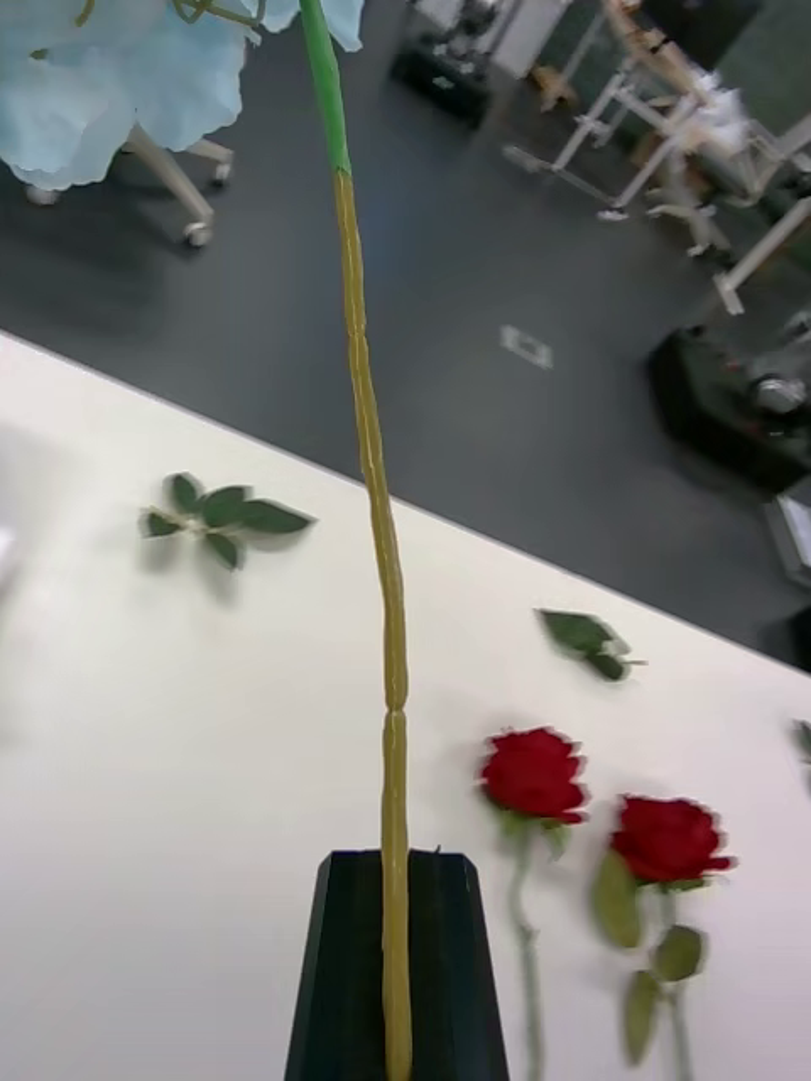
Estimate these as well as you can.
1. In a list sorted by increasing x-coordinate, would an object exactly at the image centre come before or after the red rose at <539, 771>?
before
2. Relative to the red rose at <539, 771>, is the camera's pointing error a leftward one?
yes
